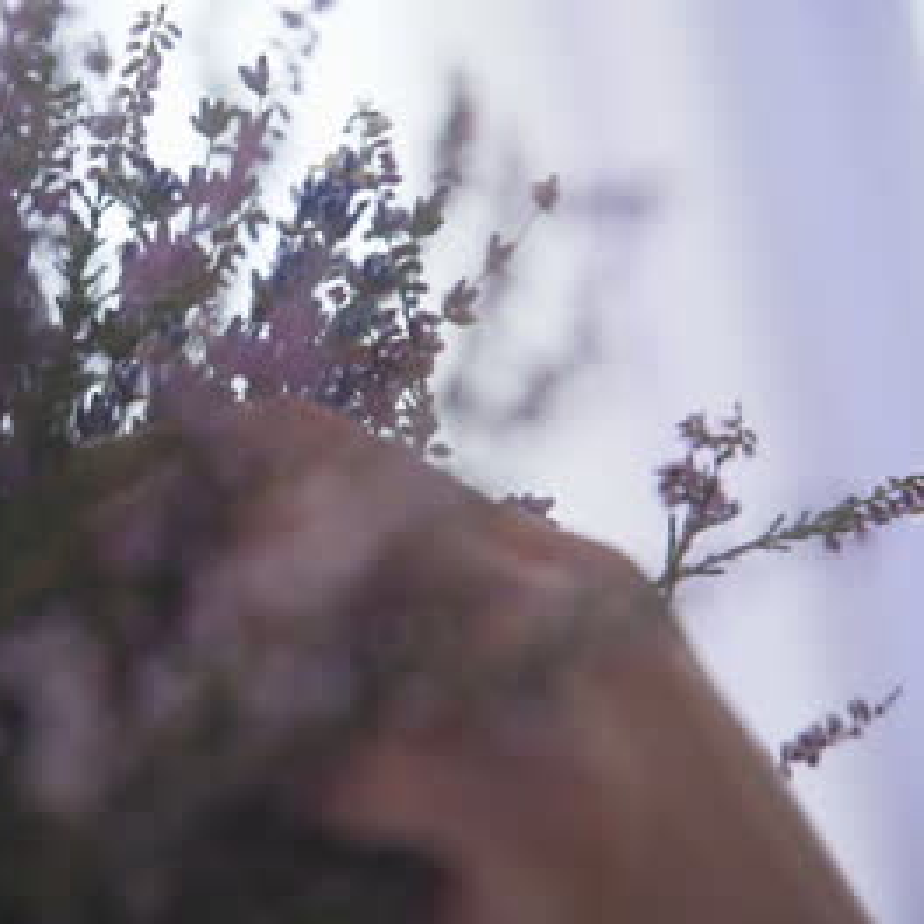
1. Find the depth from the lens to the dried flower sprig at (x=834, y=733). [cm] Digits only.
51.5
